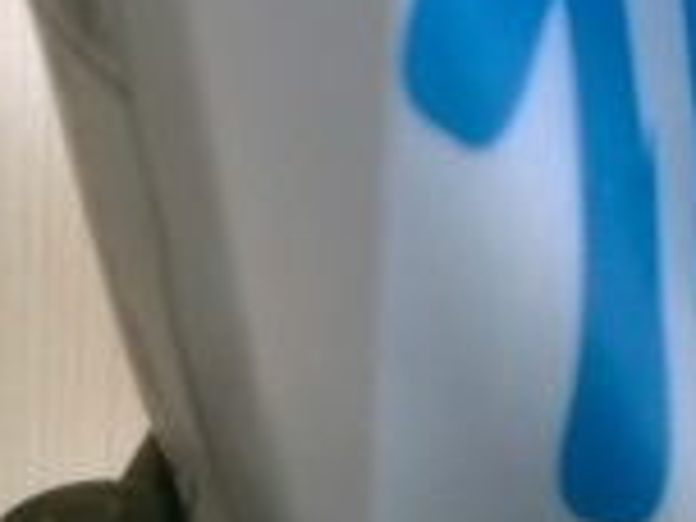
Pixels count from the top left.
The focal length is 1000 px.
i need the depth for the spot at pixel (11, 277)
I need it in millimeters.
239

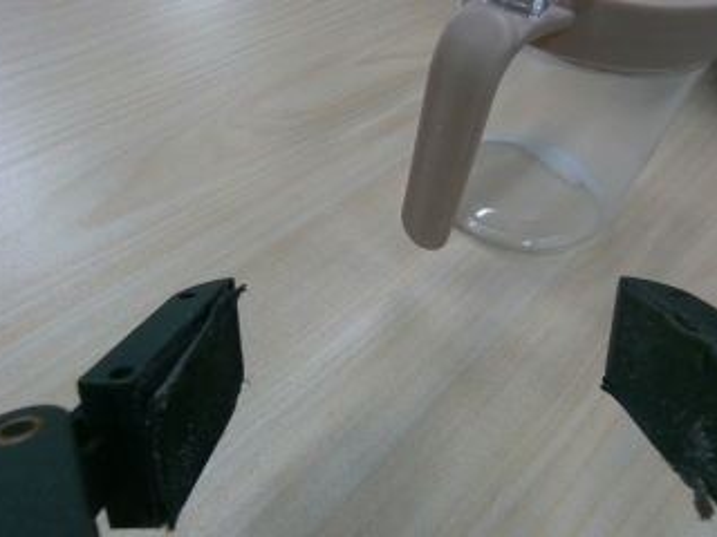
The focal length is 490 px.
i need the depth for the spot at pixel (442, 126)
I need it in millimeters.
122

